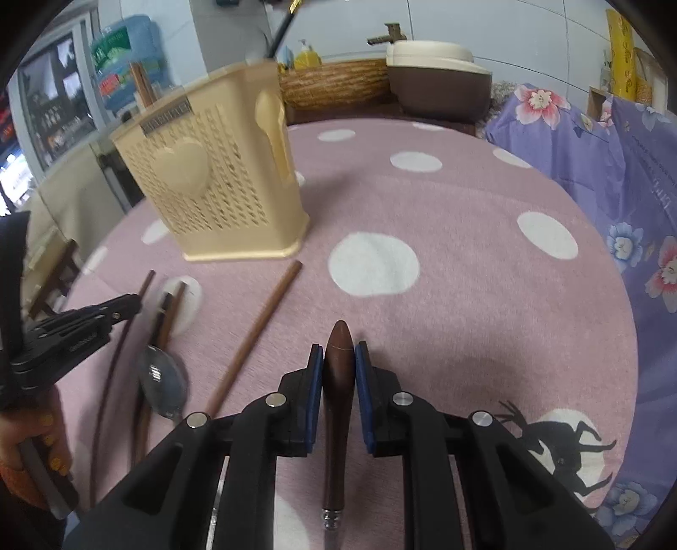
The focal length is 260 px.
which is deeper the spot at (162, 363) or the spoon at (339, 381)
the spot at (162, 363)

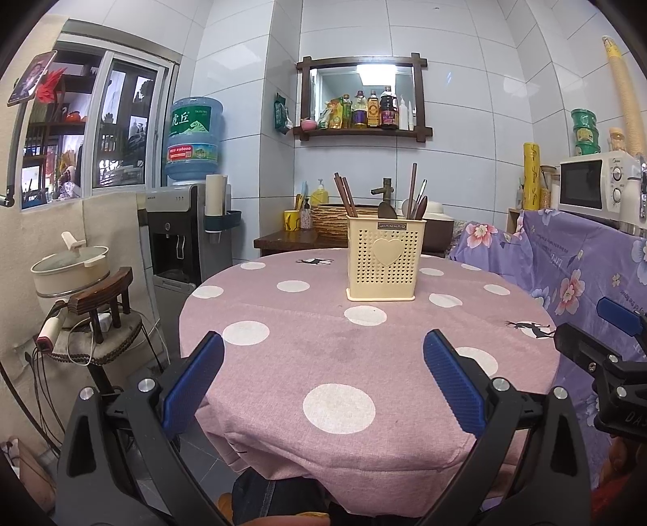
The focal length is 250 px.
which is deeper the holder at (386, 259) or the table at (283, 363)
the holder

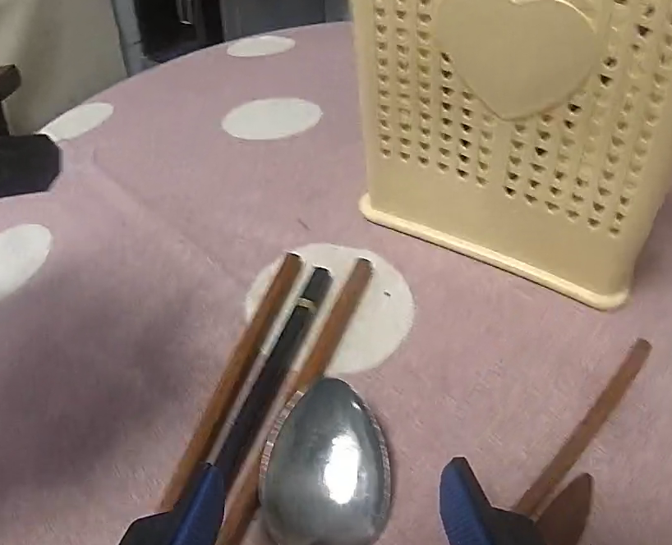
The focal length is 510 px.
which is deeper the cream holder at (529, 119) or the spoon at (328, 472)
the cream holder

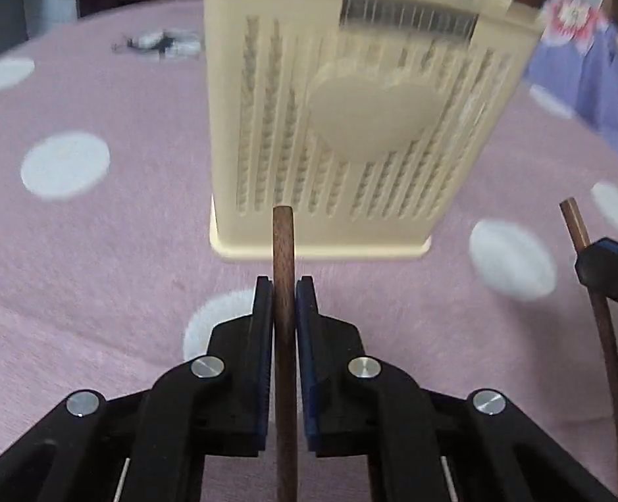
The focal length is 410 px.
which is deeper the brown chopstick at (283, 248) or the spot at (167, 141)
the spot at (167, 141)

